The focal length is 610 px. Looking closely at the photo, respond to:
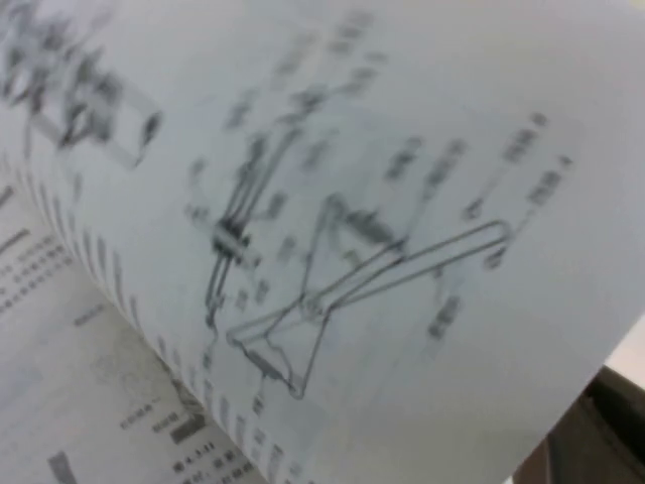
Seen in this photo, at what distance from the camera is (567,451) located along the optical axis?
0.079 meters

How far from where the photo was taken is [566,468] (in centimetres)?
7.6

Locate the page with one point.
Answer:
(333, 232)
